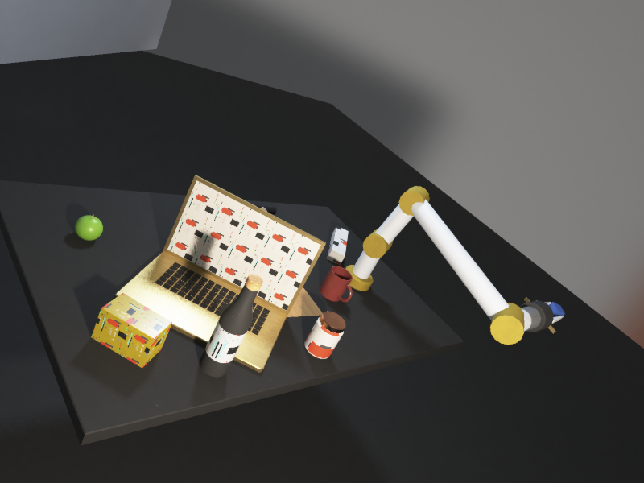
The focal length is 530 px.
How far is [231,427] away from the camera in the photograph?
6.327 ft

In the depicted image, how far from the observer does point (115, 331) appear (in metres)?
0.978

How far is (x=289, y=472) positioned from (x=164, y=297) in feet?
3.339

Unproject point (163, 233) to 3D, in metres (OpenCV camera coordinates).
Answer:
(-0.425, -0.023, 1.408)

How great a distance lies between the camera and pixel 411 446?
89.58 inches

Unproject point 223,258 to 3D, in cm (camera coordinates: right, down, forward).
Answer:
(-24.4, 4.3, 130.5)

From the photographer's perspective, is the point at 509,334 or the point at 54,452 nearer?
the point at 509,334

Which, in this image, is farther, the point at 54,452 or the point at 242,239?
the point at 54,452

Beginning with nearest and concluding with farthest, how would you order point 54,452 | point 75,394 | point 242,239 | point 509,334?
point 75,394 < point 509,334 < point 242,239 < point 54,452

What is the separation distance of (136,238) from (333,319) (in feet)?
1.774

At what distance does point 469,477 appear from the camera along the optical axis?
2.274 meters

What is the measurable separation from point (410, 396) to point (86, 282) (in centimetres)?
185.2

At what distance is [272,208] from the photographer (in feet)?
5.861

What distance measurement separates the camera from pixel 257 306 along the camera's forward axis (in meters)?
1.299

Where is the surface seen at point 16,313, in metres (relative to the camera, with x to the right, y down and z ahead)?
(-1.115, 0.263, 1.922)

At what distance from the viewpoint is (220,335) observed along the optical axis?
1014 millimetres

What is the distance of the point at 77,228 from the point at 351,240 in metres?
0.979

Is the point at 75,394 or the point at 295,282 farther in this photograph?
the point at 295,282

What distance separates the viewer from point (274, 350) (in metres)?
1.208

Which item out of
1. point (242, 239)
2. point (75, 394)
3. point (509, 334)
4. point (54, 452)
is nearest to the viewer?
point (75, 394)

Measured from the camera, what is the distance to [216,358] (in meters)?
1.034

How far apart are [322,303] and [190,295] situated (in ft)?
1.308

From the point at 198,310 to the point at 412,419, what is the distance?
157.1cm
